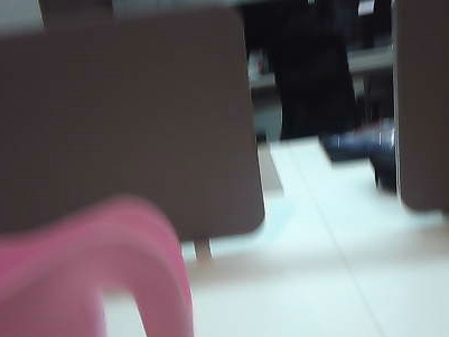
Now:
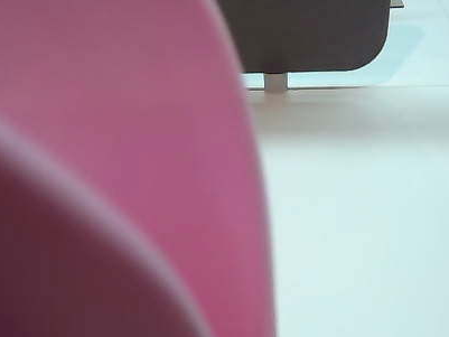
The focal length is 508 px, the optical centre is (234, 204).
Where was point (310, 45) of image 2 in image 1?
[219, 223]
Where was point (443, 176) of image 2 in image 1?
[301, 291]
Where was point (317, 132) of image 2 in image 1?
[229, 275]
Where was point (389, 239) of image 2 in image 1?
[270, 326]
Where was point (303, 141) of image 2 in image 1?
[221, 281]
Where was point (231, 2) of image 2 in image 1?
[168, 203]
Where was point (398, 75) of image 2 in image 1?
[278, 236]
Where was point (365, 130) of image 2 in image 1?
[258, 270]
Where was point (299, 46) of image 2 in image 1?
[213, 224]
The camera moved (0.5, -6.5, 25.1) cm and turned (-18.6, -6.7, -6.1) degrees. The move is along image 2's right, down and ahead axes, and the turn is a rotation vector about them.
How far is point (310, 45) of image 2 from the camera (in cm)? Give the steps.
Same point in image 1: (219, 223)
Lens distortion: small
Corrected for the turn = (219, 223) rotated by (18.6, 6.7, 6.1) degrees = (287, 55)
Shift in x = 287 - 310 = -23 px
Pixels from centre = 287 - 234 = 53 px
Depth = (focal length · move right - pixels from centre · move ahead) / shift = (508 · 0.5 - 53 · 25.1) / (-23) = (254 - 1330.3) / (-23) = -1076.3 / (-23) = 46.8 cm
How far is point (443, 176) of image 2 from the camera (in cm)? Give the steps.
Same point in image 1: (301, 291)
Lens distortion: small
Corrected for the turn = (301, 291) rotated by (18.6, 6.7, 6.1) degrees = (362, 135)
Shift in x = 362 - 443 = -81 px
Pixels from centre = 362 - 234 = 128 px
Depth = (focal length · move right - pixels from centre · move ahead) / shift = (508 · 0.5 - 128 · 25.1) / (-81) = (254 - 3212.8) / (-81) = -2958.8 / (-81) = 36.5 cm
